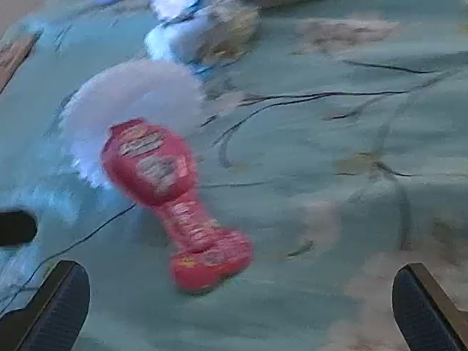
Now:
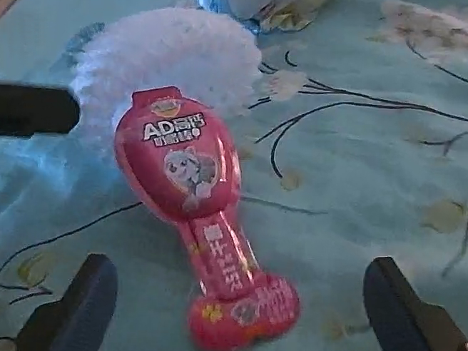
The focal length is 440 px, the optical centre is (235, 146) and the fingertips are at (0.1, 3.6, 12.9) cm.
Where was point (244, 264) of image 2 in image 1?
[207, 225]
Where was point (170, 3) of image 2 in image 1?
[132, 63]
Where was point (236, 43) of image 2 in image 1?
[179, 78]
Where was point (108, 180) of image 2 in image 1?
[105, 195]
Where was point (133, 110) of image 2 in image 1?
[111, 138]
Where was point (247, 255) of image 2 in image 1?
[208, 219]
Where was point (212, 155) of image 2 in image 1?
[173, 156]
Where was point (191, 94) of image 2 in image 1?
[153, 121]
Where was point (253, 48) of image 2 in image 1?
[194, 80]
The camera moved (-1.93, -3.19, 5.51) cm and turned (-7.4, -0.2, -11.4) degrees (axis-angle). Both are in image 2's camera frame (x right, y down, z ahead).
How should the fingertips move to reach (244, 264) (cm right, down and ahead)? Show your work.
In image 1: (207, 225)
Lens distortion: small
Without the rotation = (207, 225) rotated by (7.4, 0.2, 11.4) degrees = (200, 161)
Shift in y = 161 - 264 = -103 px
Pixels from centre = 161 - 146 = 15 px
Depth = (focal length · move down - pixels from centre · move ahead) / shift = (440 · (-3.19) - 15 · 5.51) / (-103) = (-1403.6 - 82.65) / (-103) = -1486.25 / (-103) = 14.4 cm
Right of the camera = (x - centre x) · depth / focal length = (244 - 235) · 14.4 / 440 = 0.3 cm
Down from the camera = (y - centre y) · depth / focal length = (264 - 146) · 14.4 / 440 = 3.9 cm
From the fingertips = (right, down, depth) - fingertips = (0.3, 3.9, 14.4) - (0.1, 3.6, 12.9) = (0.2, 0.3, 1.5) cm
Between the fingers? maybe
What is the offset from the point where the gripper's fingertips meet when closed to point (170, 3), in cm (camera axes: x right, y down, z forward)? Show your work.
In image 1: (132, 63)
Lens distortion: too large to triangulate
Estimated depth ≈ 29.8 cm
Right of the camera ≈ -4.7 cm
Down from the camera ≈ -10.2 cm
From the fingertips = (right, down, depth) - fingertips = (-4.7, -10.2, 29.8) - (0.1, 3.6, 12.9) = (-4.8, -13.8, 16.9) cm
Between the fingers? no
